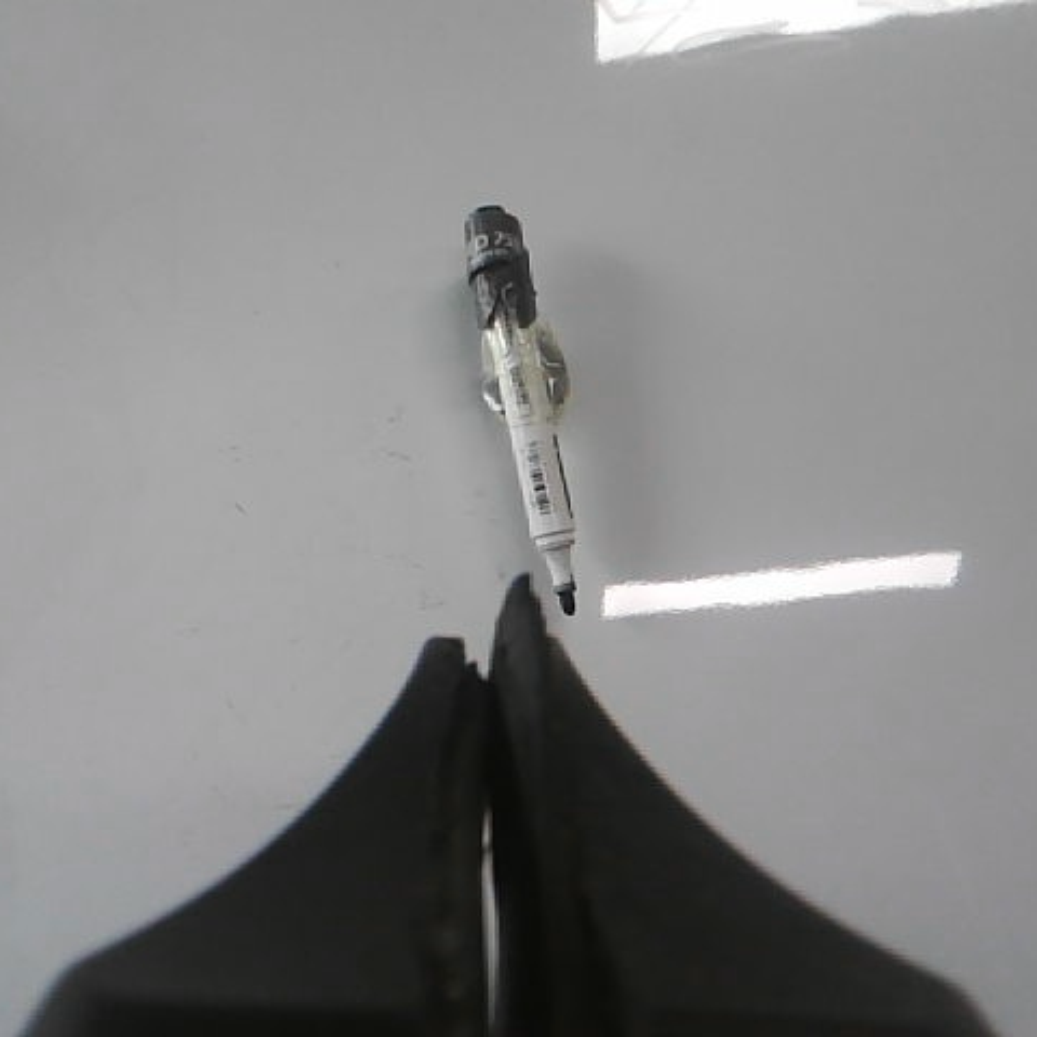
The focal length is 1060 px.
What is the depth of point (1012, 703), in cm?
34.1
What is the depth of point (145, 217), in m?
0.39
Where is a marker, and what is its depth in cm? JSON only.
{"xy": [526, 387], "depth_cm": 34.1}
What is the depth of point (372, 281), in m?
0.38
